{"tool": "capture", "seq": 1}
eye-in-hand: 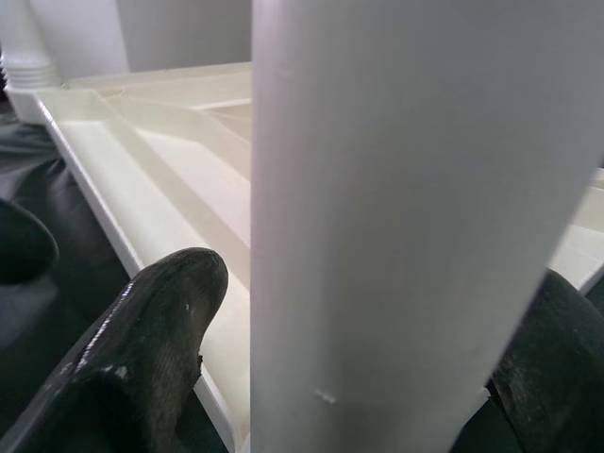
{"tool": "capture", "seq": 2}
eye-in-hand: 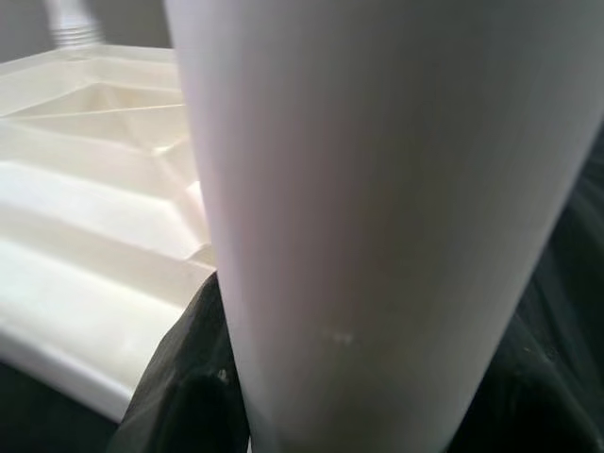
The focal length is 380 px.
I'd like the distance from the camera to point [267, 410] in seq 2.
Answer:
6.0 cm
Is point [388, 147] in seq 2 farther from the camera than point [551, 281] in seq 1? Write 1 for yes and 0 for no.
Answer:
0
